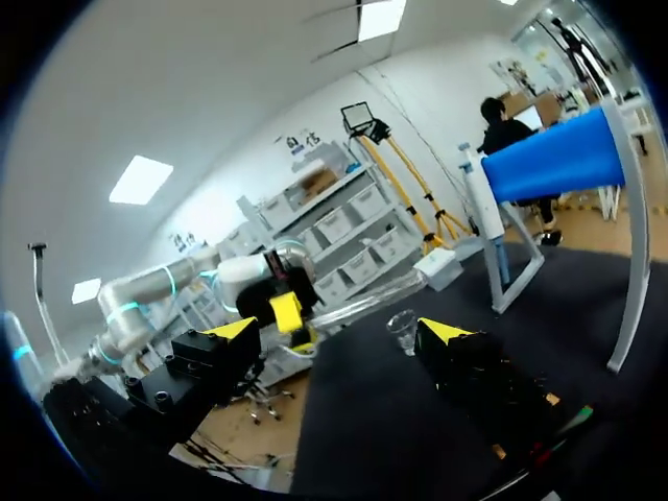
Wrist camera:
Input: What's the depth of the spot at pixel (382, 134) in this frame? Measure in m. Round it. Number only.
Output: 1.88
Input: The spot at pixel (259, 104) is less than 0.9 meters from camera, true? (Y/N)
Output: N
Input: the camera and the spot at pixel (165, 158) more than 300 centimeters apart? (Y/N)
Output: N
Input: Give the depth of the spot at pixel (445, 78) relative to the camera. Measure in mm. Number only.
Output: 2242
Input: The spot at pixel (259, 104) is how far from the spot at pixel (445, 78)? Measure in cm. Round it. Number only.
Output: 258
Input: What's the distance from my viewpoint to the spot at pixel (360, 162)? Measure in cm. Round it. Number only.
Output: 230
